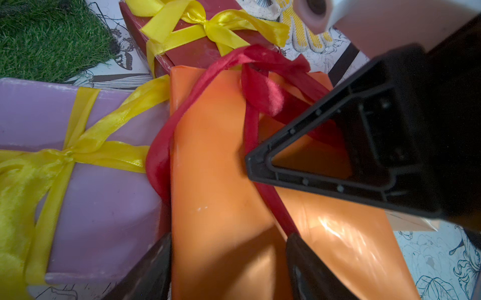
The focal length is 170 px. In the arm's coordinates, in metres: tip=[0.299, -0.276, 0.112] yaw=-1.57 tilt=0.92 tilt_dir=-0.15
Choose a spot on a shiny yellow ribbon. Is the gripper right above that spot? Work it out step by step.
Shiny yellow ribbon: pixel (34, 173)
Spot straight below the gripper: (232, 241)
Error right in the image ≈ -0.121 m
Error up in the image ≈ 0.035 m
Image right, in the arm's axes = (cos(yaw), sin(yaw)) = (cos(-1.57), sin(-1.57)) = (0.001, -1.000)
Image up, in the arm's axes = (-sin(yaw), cos(yaw)) = (1.000, 0.001)
Move = error right × image right + error up × image up = -0.121 × (0.001, -1.000) + 0.035 × (1.000, 0.001) = (0.035, 0.121) m
New position = tip + move = (0.299, -0.276) + (0.035, 0.121) = (0.334, -0.155) m
Distance to move = √(0.035² + 0.121²) = 0.126 m
Lined up (within 0.02 m)? 0.126 ≥ 0.02, so no
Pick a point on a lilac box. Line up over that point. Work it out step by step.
Lilac box: pixel (114, 219)
Spot straight below the gripper: (232, 241)
Error right in the image ≈ -0.073 m
Error up in the image ≈ 0.012 m
Image right, in the arm's axes = (cos(yaw), sin(yaw)) = (cos(-1.57), sin(-1.57)) = (0.001, -1.000)
Image up, in the arm's axes = (-sin(yaw), cos(yaw)) = (1.000, 0.001)
Move = error right × image right + error up × image up = -0.073 × (0.001, -1.000) + 0.012 × (1.000, 0.001) = (0.012, 0.073) m
New position = tip + move = (0.299, -0.276) + (0.012, 0.073) = (0.311, -0.203) m
Distance to move = √(0.012² + 0.073²) = 0.074 m
Lined up before moving (within 0.02 m)? 0.074 ≥ 0.02, so no
